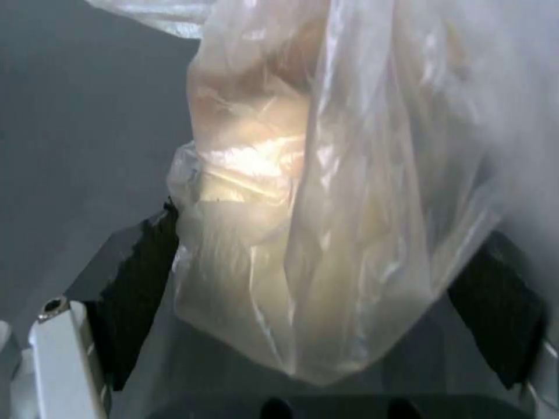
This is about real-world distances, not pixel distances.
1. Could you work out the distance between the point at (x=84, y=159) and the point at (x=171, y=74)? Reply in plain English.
Going straight from the point at (x=84, y=159) to the point at (x=171, y=74) covers 0.055 m.
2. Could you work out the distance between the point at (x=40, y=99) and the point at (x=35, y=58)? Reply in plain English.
Going straight from the point at (x=40, y=99) to the point at (x=35, y=58) covers 0.031 m.
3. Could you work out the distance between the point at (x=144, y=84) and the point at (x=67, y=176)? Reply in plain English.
Going straight from the point at (x=144, y=84) to the point at (x=67, y=176) covers 0.052 m.
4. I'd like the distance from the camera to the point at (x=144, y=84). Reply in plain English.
From the look of it, the point at (x=144, y=84) is 0.149 m from the camera.
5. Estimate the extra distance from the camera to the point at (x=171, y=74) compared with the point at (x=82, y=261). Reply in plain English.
The difference in camera distance, the point at (x=171, y=74) minus the point at (x=82, y=261), is 0.051 m.
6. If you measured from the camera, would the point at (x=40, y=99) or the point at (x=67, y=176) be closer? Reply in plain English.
Between the point at (x=40, y=99) and the point at (x=67, y=176), the one closer to the camera is the point at (x=67, y=176).
